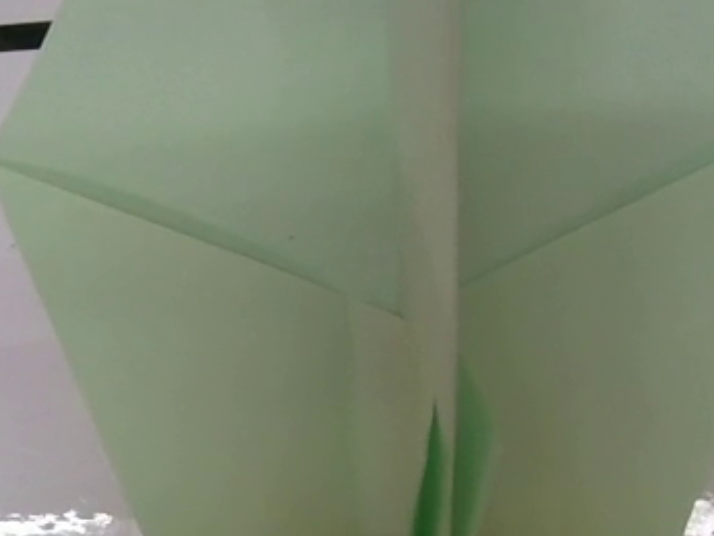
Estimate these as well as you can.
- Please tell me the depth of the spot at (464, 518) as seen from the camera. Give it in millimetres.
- Approx. 90 mm
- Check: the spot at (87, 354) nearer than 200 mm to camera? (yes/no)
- Yes
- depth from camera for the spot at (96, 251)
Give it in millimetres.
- Approx. 106 mm
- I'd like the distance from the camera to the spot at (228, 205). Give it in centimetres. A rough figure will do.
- Approx. 10 cm
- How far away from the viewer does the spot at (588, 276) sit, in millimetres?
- Approx. 97 mm
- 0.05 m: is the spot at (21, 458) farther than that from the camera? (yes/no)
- Yes
